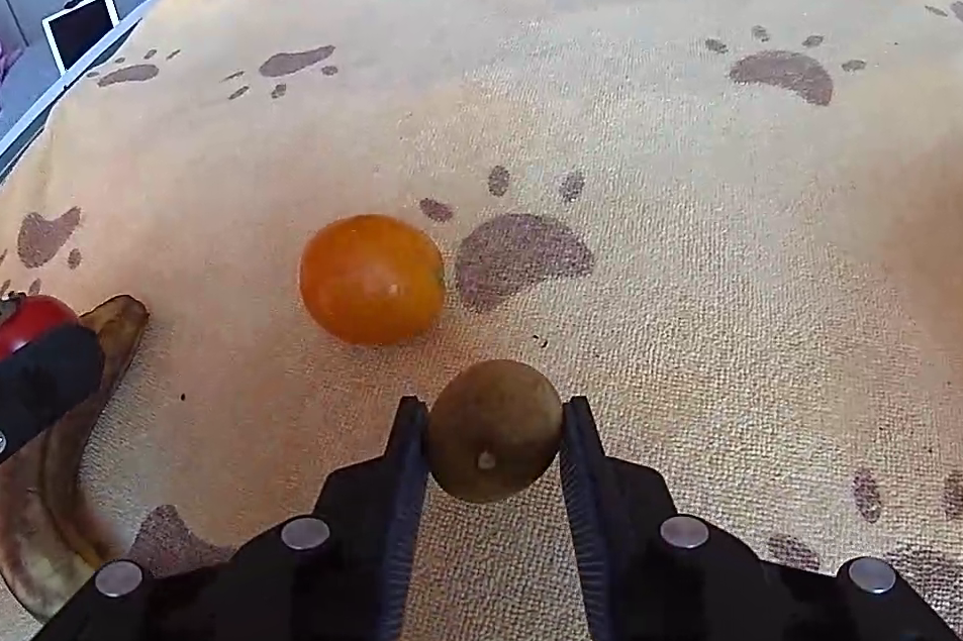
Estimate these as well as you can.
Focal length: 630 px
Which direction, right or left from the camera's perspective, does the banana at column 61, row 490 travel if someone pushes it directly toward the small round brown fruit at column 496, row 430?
Right
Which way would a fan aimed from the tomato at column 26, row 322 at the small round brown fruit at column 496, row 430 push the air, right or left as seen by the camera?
Right
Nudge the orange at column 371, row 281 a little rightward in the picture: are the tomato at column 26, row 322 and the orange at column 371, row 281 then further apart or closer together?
Further apart
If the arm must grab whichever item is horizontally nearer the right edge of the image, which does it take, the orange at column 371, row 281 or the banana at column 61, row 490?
The orange
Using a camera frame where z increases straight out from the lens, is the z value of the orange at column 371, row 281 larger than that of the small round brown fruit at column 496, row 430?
Yes
